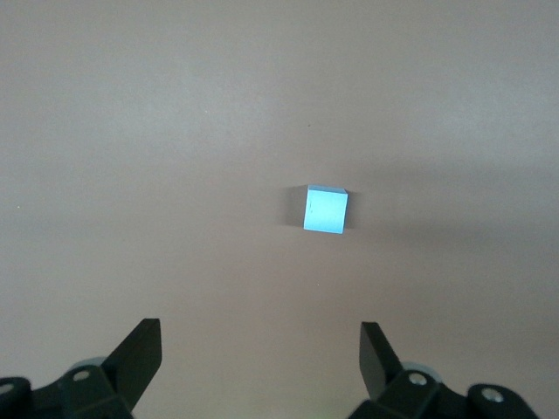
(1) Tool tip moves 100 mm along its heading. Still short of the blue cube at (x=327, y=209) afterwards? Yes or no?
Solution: yes
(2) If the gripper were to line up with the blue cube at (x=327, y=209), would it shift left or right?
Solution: right
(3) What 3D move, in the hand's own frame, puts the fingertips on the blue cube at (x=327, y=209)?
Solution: right 76 mm, up 37 mm, forward 342 mm
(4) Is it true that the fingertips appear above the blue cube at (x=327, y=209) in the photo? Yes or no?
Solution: no
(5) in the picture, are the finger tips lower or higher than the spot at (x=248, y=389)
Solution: higher
